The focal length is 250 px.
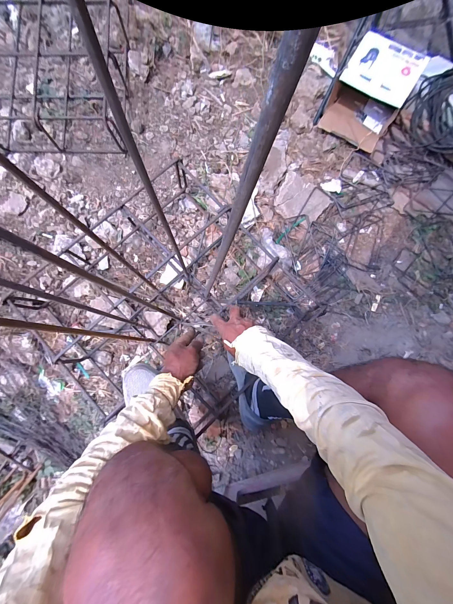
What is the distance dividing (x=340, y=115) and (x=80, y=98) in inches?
36.01

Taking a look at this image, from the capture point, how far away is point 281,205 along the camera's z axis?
2.746ft

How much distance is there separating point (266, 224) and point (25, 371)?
85.1 cm

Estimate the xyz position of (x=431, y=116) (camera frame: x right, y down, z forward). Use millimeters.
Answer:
(701, -634, 856)

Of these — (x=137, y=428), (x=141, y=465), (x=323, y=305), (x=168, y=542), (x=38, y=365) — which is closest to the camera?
(x=168, y=542)

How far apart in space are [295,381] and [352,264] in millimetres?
625

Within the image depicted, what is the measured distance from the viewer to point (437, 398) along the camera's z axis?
0.262 m

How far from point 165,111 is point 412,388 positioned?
1071 mm

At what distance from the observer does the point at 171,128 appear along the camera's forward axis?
88.1 centimetres

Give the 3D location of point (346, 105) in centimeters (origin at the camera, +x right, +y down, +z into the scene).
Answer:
(43.5, -71.1, 90.5)

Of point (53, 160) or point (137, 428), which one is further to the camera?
point (53, 160)

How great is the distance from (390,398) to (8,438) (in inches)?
36.31

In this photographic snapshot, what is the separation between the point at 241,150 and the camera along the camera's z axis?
0.894 m

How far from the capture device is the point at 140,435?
358 millimetres

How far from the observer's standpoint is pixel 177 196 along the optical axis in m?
0.835

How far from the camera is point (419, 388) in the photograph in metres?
0.275

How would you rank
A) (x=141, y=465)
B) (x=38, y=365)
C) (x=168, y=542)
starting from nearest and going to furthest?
(x=168, y=542), (x=141, y=465), (x=38, y=365)

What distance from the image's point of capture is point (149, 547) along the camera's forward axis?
149mm

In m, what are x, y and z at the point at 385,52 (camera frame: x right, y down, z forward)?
(0.500, -0.785, 0.790)

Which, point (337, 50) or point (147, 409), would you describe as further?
point (337, 50)

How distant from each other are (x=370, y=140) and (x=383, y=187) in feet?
0.546

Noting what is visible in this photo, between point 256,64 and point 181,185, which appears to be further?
point 256,64

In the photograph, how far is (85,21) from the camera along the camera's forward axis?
0.421ft
